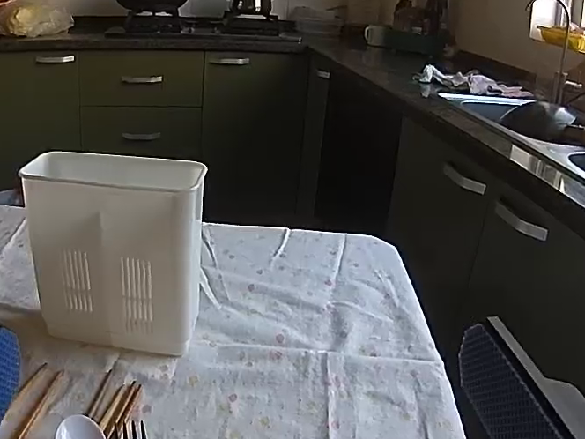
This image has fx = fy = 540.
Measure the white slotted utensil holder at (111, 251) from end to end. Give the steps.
Real span ≈ 16.6 cm
Endpoints: (104, 346), (113, 154)
Span in the image = √((113 − 104)² + (346 − 154)²) = 192 px
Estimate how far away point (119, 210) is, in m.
0.40
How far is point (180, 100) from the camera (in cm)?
203.6
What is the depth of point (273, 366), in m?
0.44
